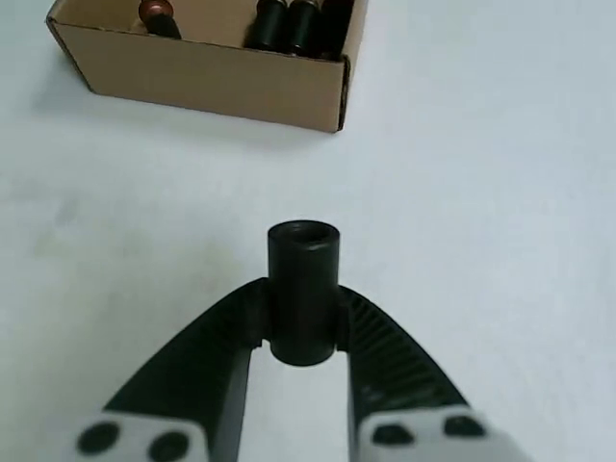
> the black sleeve, width
In meters, please.
0.021
> The black sleeve length (meters)?
0.042
> Tell me how far into the scene the box sits, measured from the camera. In meters, please.
0.227
> Along the viewing direction, how far away is the black sleeve (meters)?
0.116
